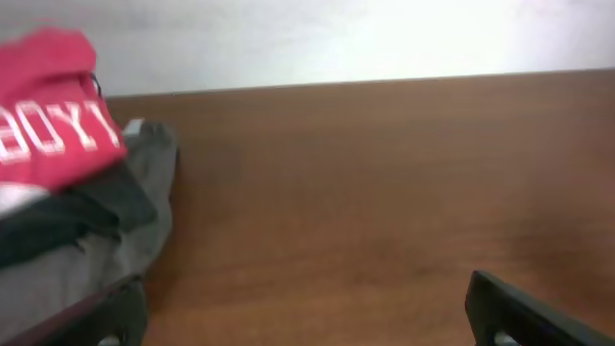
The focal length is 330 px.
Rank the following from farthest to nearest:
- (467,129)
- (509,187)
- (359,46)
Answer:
(359,46)
(467,129)
(509,187)

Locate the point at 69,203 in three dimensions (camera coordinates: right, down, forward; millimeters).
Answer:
(-181, 23, 251)

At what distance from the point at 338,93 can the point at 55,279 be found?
0.493 meters

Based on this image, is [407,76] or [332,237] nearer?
[332,237]

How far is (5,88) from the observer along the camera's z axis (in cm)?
24.6

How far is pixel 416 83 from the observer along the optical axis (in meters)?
0.640

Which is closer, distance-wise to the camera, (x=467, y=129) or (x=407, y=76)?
(x=467, y=129)

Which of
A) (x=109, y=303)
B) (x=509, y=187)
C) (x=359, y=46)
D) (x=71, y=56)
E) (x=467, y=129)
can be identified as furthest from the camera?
(x=359, y=46)

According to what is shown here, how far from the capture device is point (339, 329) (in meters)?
0.275

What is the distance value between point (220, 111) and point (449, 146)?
1.196 ft

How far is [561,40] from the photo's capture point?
64.6cm

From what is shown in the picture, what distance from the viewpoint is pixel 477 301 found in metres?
0.089

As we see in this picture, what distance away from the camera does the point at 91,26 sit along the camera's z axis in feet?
1.713

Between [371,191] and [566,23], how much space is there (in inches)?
22.24

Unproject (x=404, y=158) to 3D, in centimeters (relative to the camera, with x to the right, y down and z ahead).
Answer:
(13.4, -2.0, 45.7)

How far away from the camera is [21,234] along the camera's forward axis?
236mm

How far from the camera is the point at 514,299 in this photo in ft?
0.244

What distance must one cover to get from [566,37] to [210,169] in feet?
2.363

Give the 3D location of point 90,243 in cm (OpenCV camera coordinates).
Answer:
(-16.5, 5.3, 25.0)

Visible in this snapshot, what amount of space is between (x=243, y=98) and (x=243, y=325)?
41.1cm

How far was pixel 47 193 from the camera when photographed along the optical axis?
249mm

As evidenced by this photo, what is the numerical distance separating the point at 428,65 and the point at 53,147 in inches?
24.22

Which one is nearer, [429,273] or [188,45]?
[429,273]
